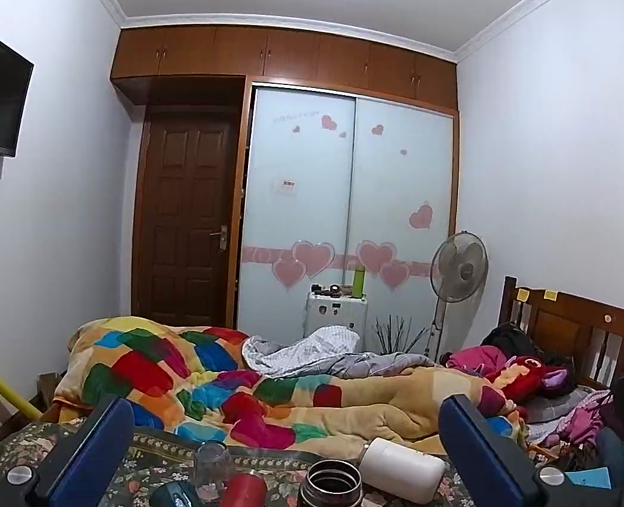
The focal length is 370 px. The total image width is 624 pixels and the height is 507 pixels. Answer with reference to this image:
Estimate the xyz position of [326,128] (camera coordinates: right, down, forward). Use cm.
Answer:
(10.7, -86.7, 243.3)

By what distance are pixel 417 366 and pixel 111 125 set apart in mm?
2588

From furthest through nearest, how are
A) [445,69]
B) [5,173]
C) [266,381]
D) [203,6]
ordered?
[445,69] > [203,6] > [5,173] > [266,381]

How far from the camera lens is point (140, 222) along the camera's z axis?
9.377ft

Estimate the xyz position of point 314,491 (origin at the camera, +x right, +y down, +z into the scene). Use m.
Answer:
(0.005, 0.210, 0.275)

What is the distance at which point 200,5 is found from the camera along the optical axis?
203.8 centimetres

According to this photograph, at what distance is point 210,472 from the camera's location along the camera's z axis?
460 mm

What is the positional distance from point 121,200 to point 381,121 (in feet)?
7.072

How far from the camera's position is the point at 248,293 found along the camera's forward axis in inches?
95.47

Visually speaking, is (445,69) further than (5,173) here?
Yes

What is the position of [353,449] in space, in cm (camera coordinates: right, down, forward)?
(10.5, 46.4, 78.2)

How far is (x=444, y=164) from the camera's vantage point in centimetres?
254.5

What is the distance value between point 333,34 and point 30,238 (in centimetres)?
237.2

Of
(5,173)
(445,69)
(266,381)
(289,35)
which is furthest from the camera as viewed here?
(445,69)

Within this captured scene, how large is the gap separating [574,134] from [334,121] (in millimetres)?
1576

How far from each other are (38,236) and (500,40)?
9.805ft

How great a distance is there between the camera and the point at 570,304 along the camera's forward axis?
4.255 ft

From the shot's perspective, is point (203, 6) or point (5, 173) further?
point (203, 6)

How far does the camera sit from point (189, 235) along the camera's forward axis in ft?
9.570

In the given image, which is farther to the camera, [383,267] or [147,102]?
[147,102]

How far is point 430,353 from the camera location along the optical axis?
2.329m

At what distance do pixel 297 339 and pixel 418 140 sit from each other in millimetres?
1669

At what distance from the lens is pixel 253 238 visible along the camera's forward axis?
2.415 m
